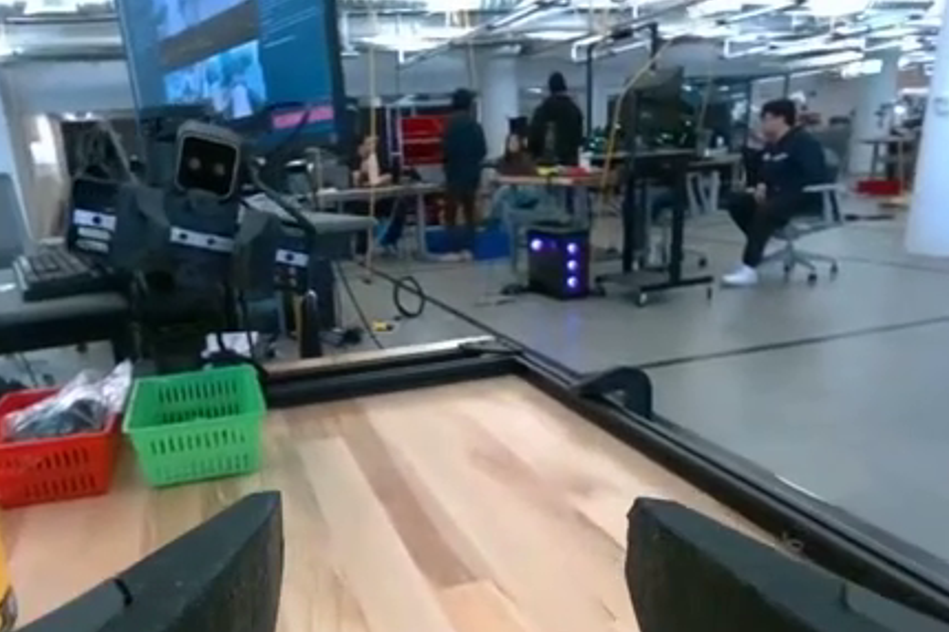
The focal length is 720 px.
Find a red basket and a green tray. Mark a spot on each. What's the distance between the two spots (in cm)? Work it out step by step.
Red basket: pixel (56, 469), depth ≈ 56.6 cm
Green tray: pixel (193, 425), depth ≈ 57.5 cm
Gap in the image plane ≈ 11.2 cm
Depth gap = 57.5 − 56.6 = 0.9 cm
Total distance = √(gap in the image plane² + depth gap²) = √(11.2² + 0.9²) = 11.2 cm
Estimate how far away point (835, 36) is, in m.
4.916
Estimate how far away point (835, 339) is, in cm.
391.2
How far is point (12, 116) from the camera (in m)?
4.281
